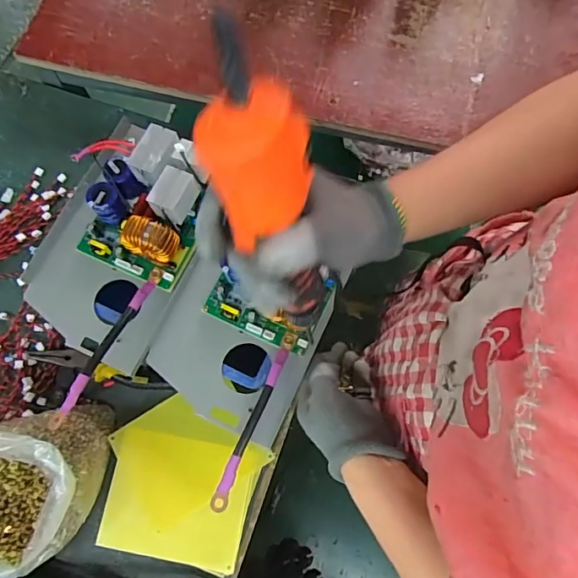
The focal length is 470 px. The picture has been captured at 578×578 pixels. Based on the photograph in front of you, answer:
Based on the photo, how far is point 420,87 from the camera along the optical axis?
637 millimetres

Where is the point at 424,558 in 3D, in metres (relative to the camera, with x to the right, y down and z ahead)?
(0.092, 0.184, 0.322)

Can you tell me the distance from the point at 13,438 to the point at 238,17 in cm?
60.2

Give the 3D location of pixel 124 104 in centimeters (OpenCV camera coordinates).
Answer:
(-24.3, -27.2, 69.7)

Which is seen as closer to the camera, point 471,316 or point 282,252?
point 282,252

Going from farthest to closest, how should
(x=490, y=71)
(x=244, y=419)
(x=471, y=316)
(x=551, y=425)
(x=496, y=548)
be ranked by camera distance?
(x=490, y=71) → (x=244, y=419) → (x=471, y=316) → (x=496, y=548) → (x=551, y=425)

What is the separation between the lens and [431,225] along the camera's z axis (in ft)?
1.09

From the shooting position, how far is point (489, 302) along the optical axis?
0.30 meters

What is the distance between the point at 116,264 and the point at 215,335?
137 millimetres

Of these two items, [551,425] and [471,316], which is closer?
[551,425]

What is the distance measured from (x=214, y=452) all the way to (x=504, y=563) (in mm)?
384

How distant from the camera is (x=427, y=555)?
0.32 metres

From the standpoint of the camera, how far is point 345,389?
485mm

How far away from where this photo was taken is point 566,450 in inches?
7.23

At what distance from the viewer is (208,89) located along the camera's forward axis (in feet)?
2.08

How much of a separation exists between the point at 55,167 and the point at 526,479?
69.7cm

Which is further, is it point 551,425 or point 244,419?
point 244,419

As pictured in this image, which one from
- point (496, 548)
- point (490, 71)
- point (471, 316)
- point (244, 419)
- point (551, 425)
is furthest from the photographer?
point (490, 71)

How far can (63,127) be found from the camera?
2.278 feet

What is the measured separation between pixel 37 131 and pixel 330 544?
1.12 meters

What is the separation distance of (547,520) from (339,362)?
1.013 feet

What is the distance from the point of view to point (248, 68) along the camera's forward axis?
651mm

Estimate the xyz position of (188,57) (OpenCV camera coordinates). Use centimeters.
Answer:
(-13.8, -31.8, 64.7)
